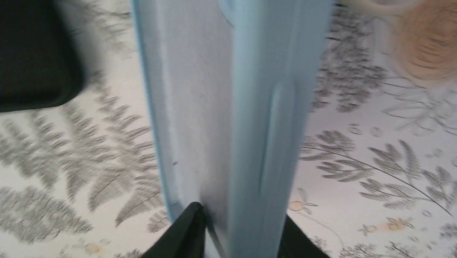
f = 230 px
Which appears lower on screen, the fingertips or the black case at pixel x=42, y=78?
The fingertips are lower in the frame.
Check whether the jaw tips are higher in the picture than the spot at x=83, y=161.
No.
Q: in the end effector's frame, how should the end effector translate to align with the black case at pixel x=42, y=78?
Needs 77 mm left and 51 mm up to point at the black case at pixel x=42, y=78.
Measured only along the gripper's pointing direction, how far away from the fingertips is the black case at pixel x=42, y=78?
Roughly 18 mm ahead of the tips.
